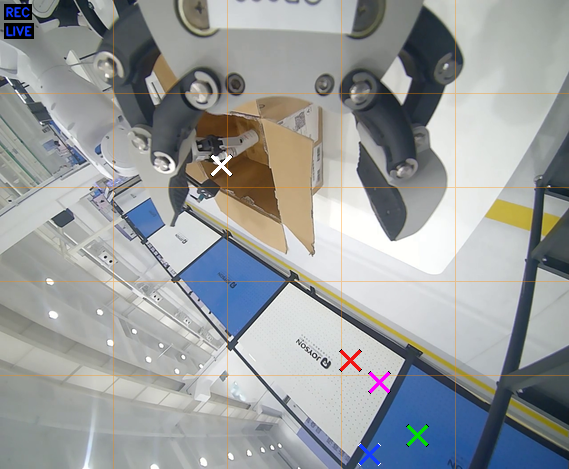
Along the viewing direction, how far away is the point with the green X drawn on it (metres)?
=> 1.55m
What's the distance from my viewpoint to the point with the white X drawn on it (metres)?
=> 0.64m
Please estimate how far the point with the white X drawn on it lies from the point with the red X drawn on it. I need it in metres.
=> 2.19m
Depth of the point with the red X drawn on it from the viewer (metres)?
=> 2.03m
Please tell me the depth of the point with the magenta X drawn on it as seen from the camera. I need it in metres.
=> 1.86m
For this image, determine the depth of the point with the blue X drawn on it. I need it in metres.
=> 1.54m
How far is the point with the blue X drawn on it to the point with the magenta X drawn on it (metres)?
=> 0.54m
